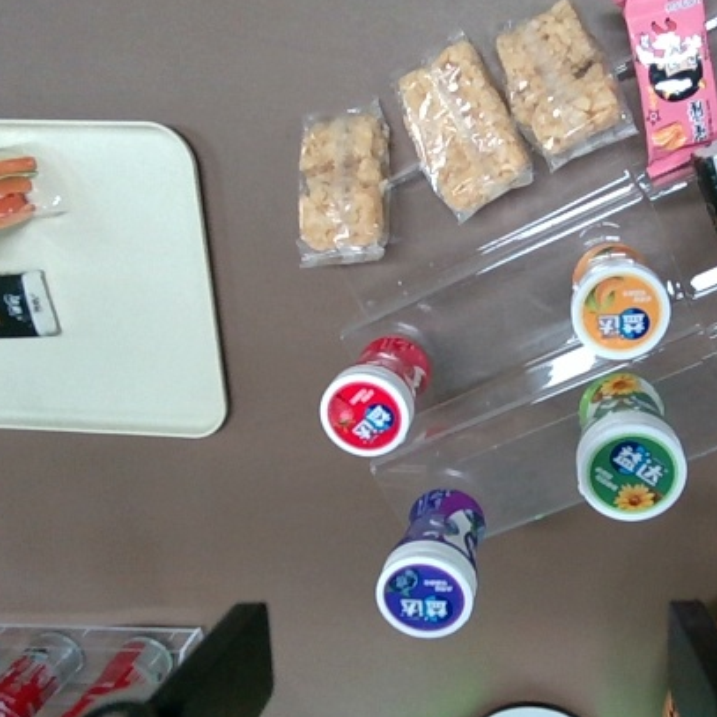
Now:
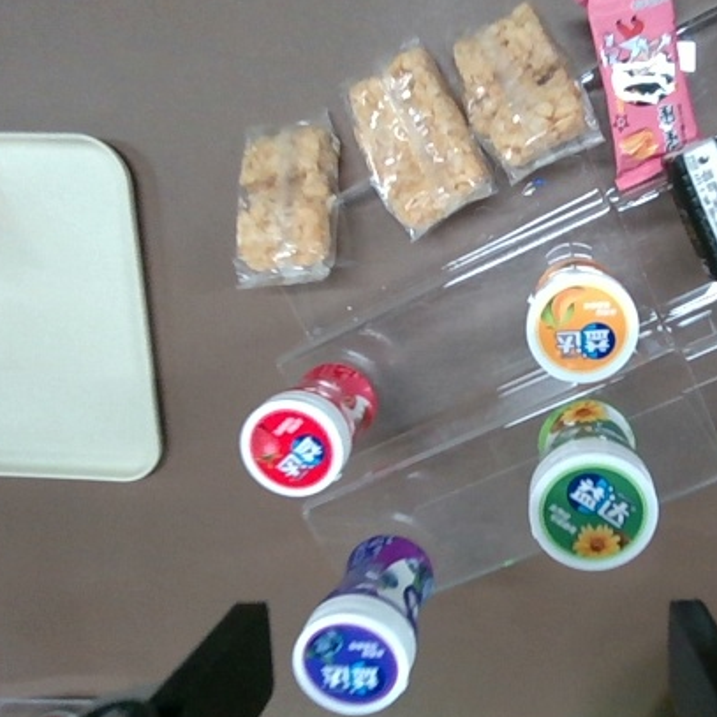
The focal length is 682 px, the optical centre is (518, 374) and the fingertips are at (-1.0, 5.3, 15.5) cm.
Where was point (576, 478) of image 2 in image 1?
[618, 445]
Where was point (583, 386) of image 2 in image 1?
[620, 361]
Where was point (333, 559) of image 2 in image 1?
[396, 507]
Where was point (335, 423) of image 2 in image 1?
[402, 394]
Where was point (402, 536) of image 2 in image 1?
[458, 489]
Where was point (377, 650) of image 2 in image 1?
[447, 586]
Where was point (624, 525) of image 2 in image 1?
[658, 484]
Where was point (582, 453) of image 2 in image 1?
[622, 424]
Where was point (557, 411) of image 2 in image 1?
[596, 382]
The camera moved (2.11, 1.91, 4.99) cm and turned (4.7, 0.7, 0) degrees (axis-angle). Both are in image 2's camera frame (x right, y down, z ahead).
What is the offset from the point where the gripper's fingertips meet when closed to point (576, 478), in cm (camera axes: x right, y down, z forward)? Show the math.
In image 1: (618, 445)
Lens distortion: small
With the camera's turn undone = (618, 445) rotated by (-4.7, -0.7, 0) degrees = (611, 502)
Parallax in x = 611 - 576 = 35 px
Pixels from centre = 611 - 518 = 93 px
Depth = (focal length * move right - pixels from centre * move ahead) / parallax = (682 * 2.11 - 93 * 4.99) / 35 = (1439.02 - 464.07) / 35 = 974.95 / 35 = 27.9 cm
Right of the camera = (x - centre x) * depth / focal length = (576 - 518) * 27.9 / 682 = 2.4 cm
Down from the camera = (y - centre y) * depth / focal length = (478 - 374) * 27.9 / 682 = 4.3 cm
From the fingertips = (right, down, depth) - fingertips = (2.4, 4.3, 27.9) - (-1.0, 5.3, 15.5) = (3.4, -1.0, 12.4) cm
Is that point where the fingertips would close? no
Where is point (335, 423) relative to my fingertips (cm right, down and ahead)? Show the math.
In image 1: (402, 394)
Lens distortion: small
With the camera's turn undone = (402, 394) rotated by (-4.7, -0.7, 0) degrees = (393, 450)
Parallax in x = 393 - 335 = 58 px
Pixels from centre = 393 - 518 = -125 px
Depth = (focal length * move right - pixels from centre * move ahead) / parallax = (682 * 2.11 - (-125) * 4.99) / 58 = (1439.02 - (-623.75)) / 58 = 2062.77 / 58 = 35.6 cm
Right of the camera = (x - centre x) * depth / focal length = (335 - 518) * 35.6 / 682 = -9.6 cm
Down from the camera = (y - centre y) * depth / focal length = (423 - 374) * 35.6 / 682 = 2.6 cm
From the fingertips = (right, down, depth) - fingertips = (-9.6, 2.6, 35.6) - (-1.0, 5.3, 15.5) = (-8.6, -2.7, 20.1) cm
Is that point where the fingertips would close? no
